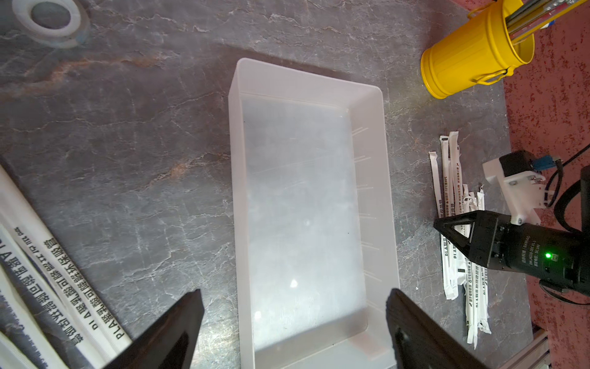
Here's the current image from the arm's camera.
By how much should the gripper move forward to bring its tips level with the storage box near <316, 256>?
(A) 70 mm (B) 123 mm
B
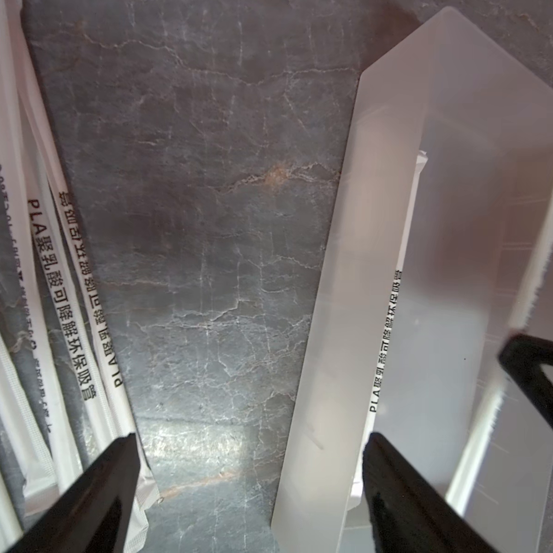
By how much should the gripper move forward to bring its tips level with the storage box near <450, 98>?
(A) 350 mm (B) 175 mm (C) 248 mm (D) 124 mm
B
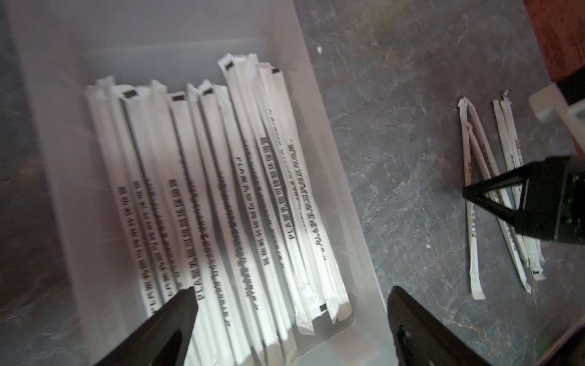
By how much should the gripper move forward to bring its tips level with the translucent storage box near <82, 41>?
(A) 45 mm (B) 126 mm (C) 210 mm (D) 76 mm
B
